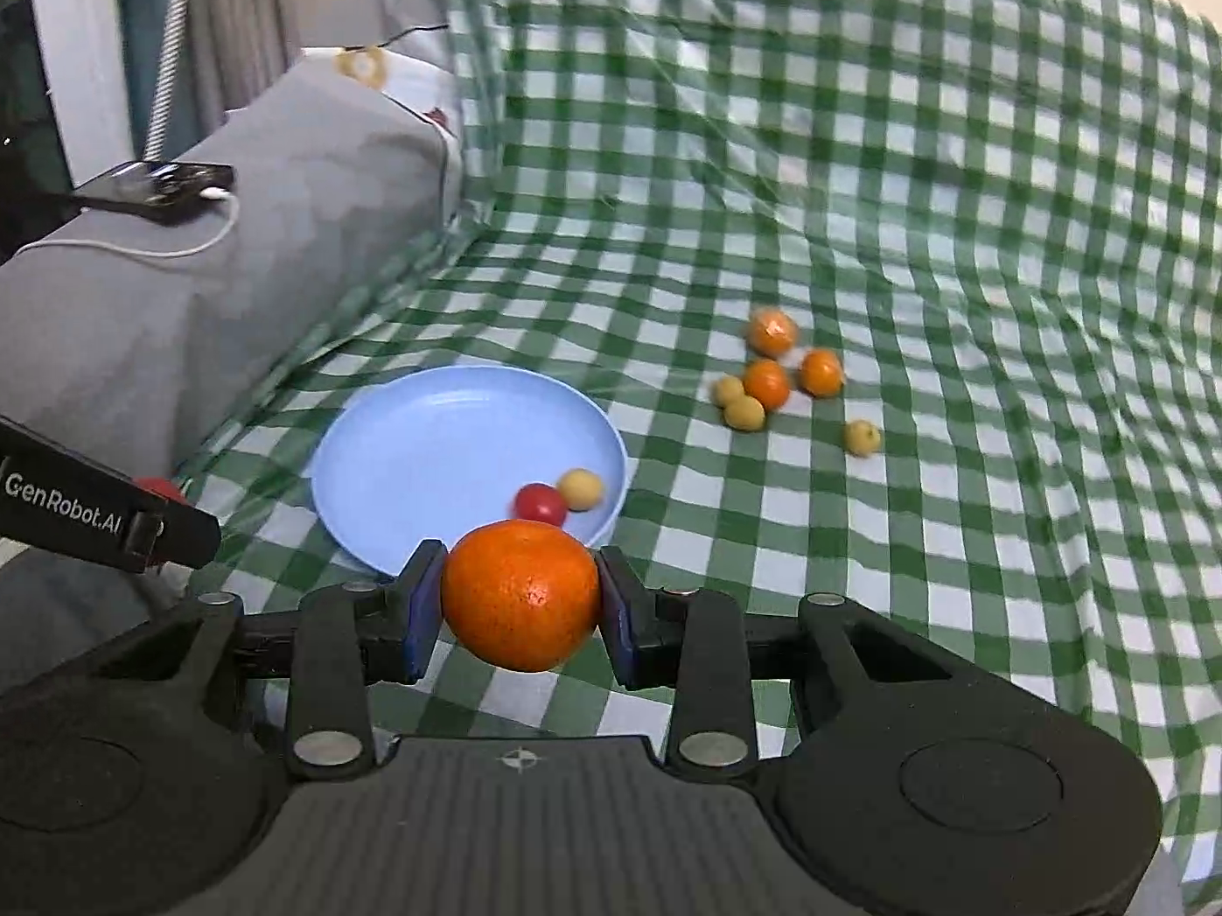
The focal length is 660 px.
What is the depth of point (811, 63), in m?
0.582
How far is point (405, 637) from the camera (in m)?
0.092
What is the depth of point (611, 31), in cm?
63.9
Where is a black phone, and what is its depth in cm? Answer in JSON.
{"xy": [160, 192], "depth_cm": 41.4}
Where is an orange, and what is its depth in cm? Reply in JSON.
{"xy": [520, 586], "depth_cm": 11.9}
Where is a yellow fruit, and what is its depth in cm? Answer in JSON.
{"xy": [743, 413], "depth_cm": 45.8}
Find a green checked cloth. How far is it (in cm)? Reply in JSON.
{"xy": [923, 132], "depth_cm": 56.9}
